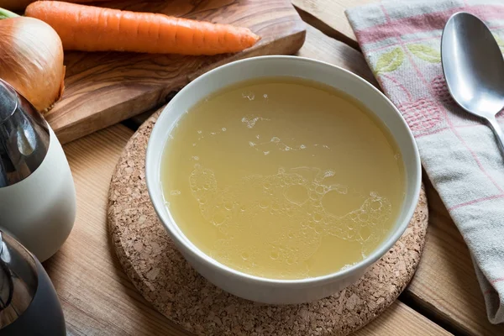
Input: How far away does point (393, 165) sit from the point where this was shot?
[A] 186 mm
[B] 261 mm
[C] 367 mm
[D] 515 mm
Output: [D] 515 mm
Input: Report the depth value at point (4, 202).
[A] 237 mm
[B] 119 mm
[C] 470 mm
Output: [C] 470 mm
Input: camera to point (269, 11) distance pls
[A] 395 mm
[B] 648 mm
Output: [B] 648 mm
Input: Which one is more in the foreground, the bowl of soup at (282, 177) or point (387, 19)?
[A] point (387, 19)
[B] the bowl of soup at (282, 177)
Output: [B] the bowl of soup at (282, 177)
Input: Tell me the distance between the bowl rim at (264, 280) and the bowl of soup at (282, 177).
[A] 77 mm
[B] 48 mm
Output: [A] 77 mm
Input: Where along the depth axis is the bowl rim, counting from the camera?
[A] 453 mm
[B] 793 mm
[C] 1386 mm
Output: [A] 453 mm
